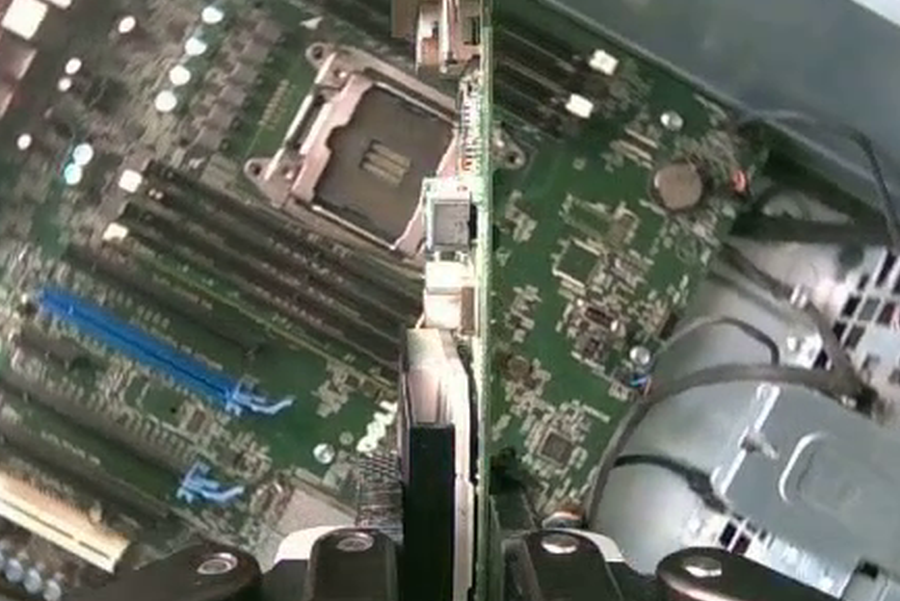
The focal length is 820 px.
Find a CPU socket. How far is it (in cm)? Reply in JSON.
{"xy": [371, 136], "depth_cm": 34.4}
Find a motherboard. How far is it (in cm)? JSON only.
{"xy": [152, 364], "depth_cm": 34.5}
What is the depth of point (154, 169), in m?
0.333
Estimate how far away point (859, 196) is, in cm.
35.7
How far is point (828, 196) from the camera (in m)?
0.363
